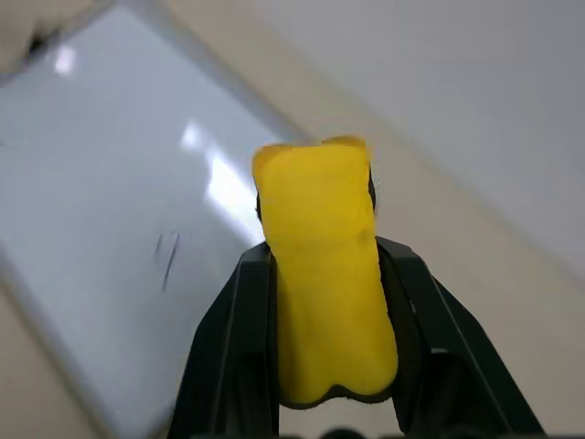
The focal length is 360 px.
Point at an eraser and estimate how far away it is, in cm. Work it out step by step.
Position in the image: (324, 275)
Endpoints: (310, 147), (341, 386)
Size in pixels = sqrt((341 - 310)**2 + (386 - 147)**2) = 241 px
True size ~ 5.4 cm
Depth = focal length * true size / size in pixels = 360 * 5.4 / 241 = 8.1 cm
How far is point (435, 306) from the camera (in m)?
0.066
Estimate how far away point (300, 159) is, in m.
0.088
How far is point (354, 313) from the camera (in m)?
0.073
